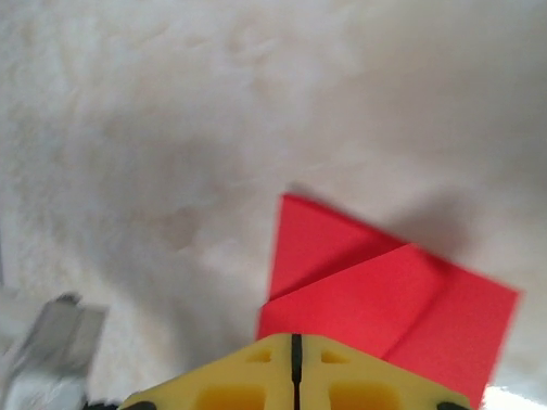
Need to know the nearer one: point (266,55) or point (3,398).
Point (3,398), by the look of it.
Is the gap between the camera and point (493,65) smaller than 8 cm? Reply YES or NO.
NO
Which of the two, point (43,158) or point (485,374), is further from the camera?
Point (43,158) is farther.
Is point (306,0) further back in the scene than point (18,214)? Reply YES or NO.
NO
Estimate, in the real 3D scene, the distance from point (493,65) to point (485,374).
roughly 9.2 cm
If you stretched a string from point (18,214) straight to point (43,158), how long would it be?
The distance is about 14.3 cm.
